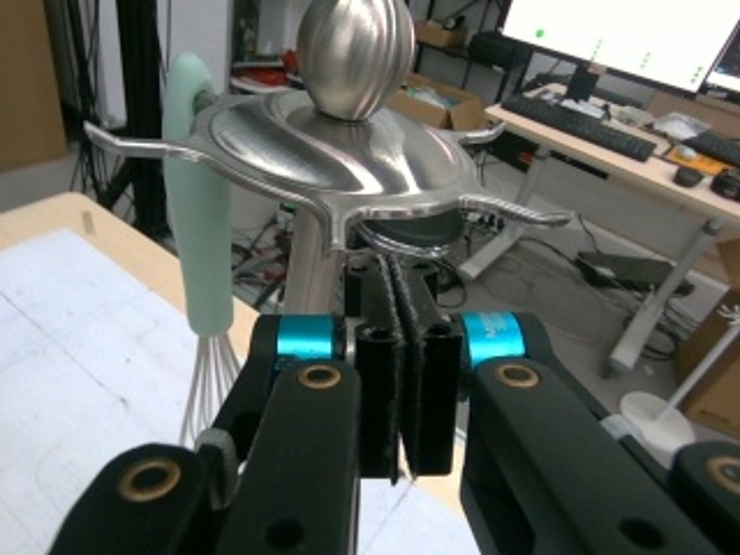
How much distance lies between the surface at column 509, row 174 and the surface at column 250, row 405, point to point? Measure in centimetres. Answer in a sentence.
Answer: The segment joining the surface at column 509, row 174 and the surface at column 250, row 405 has a length of 292.3 cm.
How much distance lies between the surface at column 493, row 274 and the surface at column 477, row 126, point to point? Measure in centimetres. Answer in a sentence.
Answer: The segment joining the surface at column 493, row 274 and the surface at column 477, row 126 has a length of 112.1 cm.
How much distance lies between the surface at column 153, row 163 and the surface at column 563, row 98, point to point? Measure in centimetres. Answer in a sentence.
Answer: The segment joining the surface at column 153, row 163 and the surface at column 563, row 98 has a length of 133.6 cm.
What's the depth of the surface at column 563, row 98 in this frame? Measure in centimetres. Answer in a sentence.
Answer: The range from the camera to the surface at column 563, row 98 is 168.9 cm.
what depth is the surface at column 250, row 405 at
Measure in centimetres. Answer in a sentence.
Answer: Along the camera's viewing axis, the surface at column 250, row 405 is 7.5 cm out.
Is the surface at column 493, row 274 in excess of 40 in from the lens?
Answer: yep
